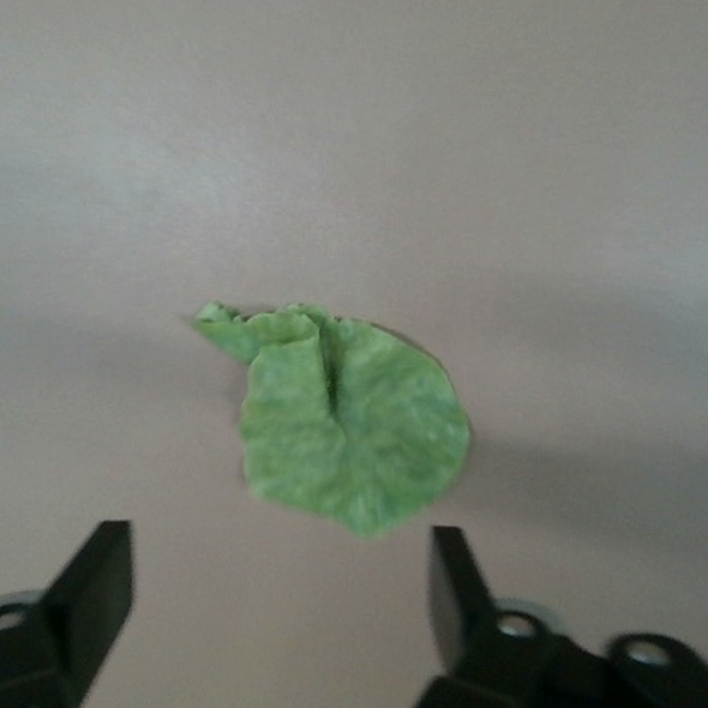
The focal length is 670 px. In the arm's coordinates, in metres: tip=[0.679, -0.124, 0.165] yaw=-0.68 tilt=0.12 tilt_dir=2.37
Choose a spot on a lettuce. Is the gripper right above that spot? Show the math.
Lettuce: pixel (350, 432)
Going straight down, the gripper lands at: (343, 419)
Error right in the image ≈ 0.003 m
Error up in the image ≈ -0.007 m
Image right, in the arm's axes = (cos(yaw), sin(yaw)) = (cos(-0.68), sin(-0.68)) = (0.778, -0.629)
Image up, in the arm's axes = (-sin(yaw), cos(yaw)) = (0.629, 0.778)
Move = error right × image right + error up × image up = 0.003 × (0.778, -0.629) + (-0.007) × (0.629, 0.778) = (-0.002, -0.007) m
Target = tip + move = (0.679, -0.124) + (-0.002, -0.007) = (0.677, -0.131) m
Distance to move = √((-0.002)² + (-0.007)²) = 0.007 m
Lined up (within 0.02 m)? 0.007 < 0.02, so yes
